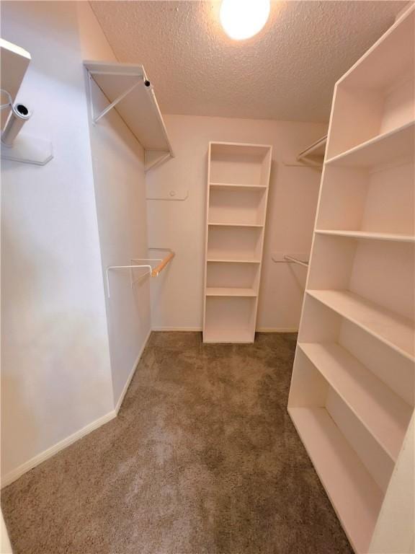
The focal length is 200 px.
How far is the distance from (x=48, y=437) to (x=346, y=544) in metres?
1.61

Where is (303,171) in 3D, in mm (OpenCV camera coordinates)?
(1100, -1207, 2334)

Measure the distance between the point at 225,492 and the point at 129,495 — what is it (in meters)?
0.50

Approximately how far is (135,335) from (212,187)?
174 cm

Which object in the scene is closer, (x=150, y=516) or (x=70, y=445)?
(x=150, y=516)

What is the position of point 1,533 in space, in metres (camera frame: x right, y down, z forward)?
(-0.55, 0.68, 0.54)

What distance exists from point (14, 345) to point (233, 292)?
6.19 feet

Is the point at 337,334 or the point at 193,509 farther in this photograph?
the point at 337,334

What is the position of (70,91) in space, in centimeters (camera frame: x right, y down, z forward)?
(-65, -88, 97)

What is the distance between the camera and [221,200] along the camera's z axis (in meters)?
2.33

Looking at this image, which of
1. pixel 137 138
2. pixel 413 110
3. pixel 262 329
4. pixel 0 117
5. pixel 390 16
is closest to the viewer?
pixel 0 117

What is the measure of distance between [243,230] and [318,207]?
119cm

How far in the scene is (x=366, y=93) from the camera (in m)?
1.09

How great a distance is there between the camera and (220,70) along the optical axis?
1509mm

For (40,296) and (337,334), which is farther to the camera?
(337,334)

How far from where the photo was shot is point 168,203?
2352mm

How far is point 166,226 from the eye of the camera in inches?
95.0

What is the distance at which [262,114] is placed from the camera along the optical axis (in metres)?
2.09

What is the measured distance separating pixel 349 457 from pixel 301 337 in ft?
2.36

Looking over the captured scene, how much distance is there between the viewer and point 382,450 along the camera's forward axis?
108 centimetres

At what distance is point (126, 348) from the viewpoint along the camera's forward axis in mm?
1729

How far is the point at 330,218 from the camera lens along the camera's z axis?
4.06ft

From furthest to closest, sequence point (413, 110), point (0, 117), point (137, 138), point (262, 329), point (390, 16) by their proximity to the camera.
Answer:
point (262, 329) > point (137, 138) > point (390, 16) > point (413, 110) > point (0, 117)
